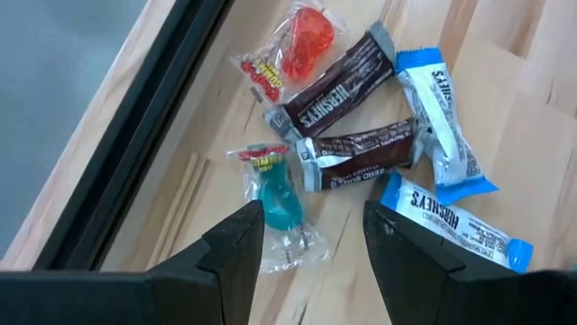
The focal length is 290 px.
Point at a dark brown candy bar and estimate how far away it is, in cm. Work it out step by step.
Position in the image: (299, 118)
Edges: (324, 73), (353, 108)
Size in pixels = sqrt((353 - 324)**2 + (108 - 73)**2) = 45 px
Physical size ~ 2.5 cm
Depth = focal length * physical size / size in pixels = 290 * 2.5 / 45 = 16.1 cm
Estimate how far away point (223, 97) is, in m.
0.165
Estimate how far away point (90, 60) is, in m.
1.012
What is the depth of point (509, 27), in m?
0.192
